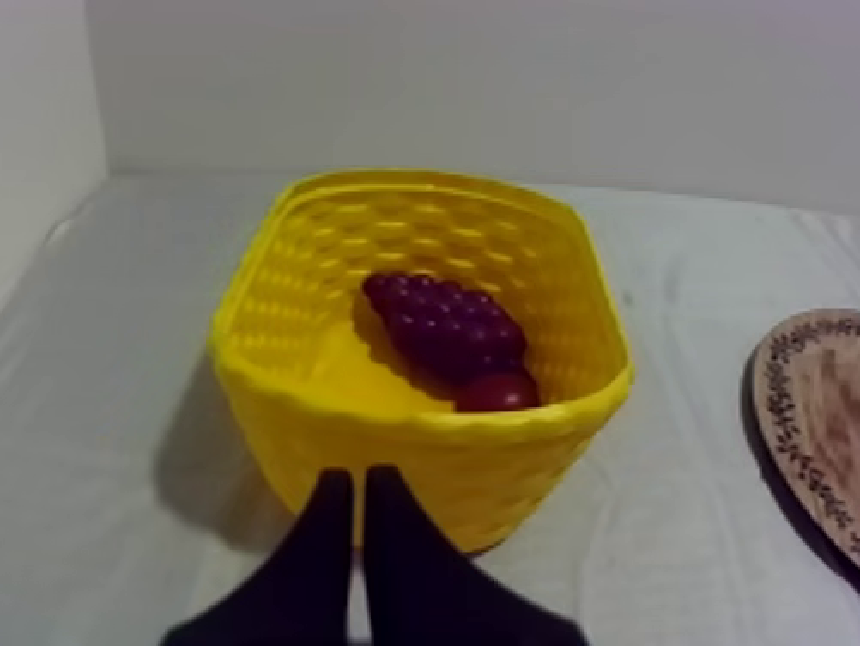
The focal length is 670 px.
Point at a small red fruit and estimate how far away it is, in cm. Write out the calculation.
Pixel: (495, 392)
Endpoints: (455, 394), (535, 390)
Size in the image = sqrt((535 - 455)**2 + (394 - 390)**2) = 80 px
Actual size ~ 4.4 cm
Distance from the camera = focal length * actual size / size in the image = 670 * 4.4 / 80 = 36.9 cm
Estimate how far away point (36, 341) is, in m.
0.469
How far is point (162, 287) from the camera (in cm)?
51.8
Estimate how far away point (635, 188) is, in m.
0.626
